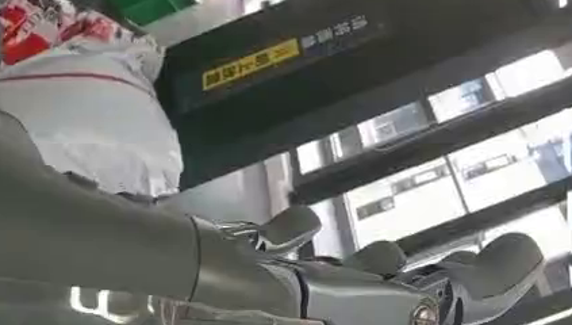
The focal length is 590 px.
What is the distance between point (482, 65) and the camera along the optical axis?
0.443 metres

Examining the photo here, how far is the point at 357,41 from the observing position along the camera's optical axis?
48.5cm

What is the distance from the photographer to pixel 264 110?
0.494 m

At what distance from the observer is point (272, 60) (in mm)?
517

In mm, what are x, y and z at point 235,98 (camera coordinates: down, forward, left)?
(-56, 514, 41)

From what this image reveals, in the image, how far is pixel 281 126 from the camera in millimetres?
482

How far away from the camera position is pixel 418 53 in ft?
1.484

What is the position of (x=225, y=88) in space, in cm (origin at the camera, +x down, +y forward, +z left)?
(-6.5, 52.4, 5.1)

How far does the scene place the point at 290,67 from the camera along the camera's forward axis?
50.5 centimetres

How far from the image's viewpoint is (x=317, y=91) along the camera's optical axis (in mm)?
479

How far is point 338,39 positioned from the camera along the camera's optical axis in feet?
1.626
